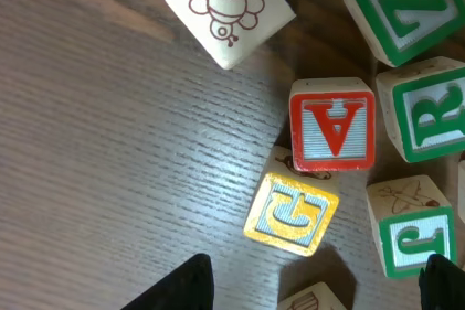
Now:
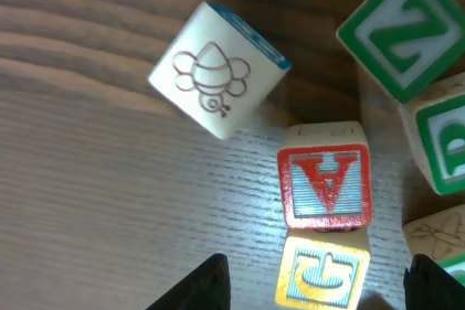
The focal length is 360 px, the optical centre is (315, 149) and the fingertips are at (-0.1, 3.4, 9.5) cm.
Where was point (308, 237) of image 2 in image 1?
[286, 177]
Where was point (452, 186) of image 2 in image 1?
[419, 156]
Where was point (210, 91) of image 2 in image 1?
[222, 19]
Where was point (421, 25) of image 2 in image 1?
out of view
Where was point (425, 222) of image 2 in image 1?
[388, 185]
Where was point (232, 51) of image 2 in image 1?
out of view
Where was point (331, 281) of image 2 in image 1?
[299, 220]
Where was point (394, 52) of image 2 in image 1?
[397, 17]
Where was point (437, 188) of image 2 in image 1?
[406, 156]
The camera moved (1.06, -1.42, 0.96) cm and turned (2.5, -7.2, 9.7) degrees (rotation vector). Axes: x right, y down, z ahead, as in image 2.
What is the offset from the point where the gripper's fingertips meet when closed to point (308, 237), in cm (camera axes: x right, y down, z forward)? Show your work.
Same point in image 1: (286, 177)
Lens distortion: small
Corrected for the turn = (286, 177) rotated by (-2.5, 7.2, -9.7) degrees = (338, 193)
Parallax in y = 193 − 237 = -44 px
Pixels from centre = 193 − 149 = 44 px
Depth = (focal length × move down − pixels from centre × move ahead) / parallax = (360 × (-1.42) − 44 × 0.96) / (-44) = (-511.2 − 42.24) / (-44) = -553.44 / (-44) = 12.6 cm
Right of the camera = (x − centre x) × depth / focal length = (308 − 315) × 12.6 / 360 = -0.2 cm
Down from the camera = (y − centre y) × depth / focal length = (237 − 149) × 12.6 / 360 = 3.1 cm
From the fingertips = (right, down, depth) − fingertips = (-0.2, 3.1, 12.6) − (-0.1, 3.4, 9.5) = (-0.1, -0.3, 3.1) cm
Between the fingers? no
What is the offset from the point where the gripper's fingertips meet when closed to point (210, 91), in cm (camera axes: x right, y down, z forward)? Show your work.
Same point in image 1: (222, 19)
Lens distortion: small
Corrected for the turn = (222, 19) rotated by (-2.5, 7.2, -9.7) degrees = (251, 53)
Parallax in x = 251 − 210 = 41 px
Pixels from centre = 251 − 315 = -64 px
Depth = (focal length × move right − pixels from centre × move ahead) / parallax = (360 × 1.06 − (-64) × 0.96) / 41 = (381.6 − (-61.44)) / 41 = 443.04 / 41 = 10.8 cm
Right of the camera = (x − centre x) × depth / focal length = (210 − 315) × 10.8 / 360 = -3.1 cm
Down from the camera = (y − centre y) × depth / focal length = (91 − 149) × 10.8 / 360 = -1.7 cm
From the fingertips = (right, down, depth) − fingertips = (-3.1, -1.7, 10.8) − (-0.1, 3.4, 9.5) = (-3.0, -5.1, 1.3) cm
Between the fingers? no
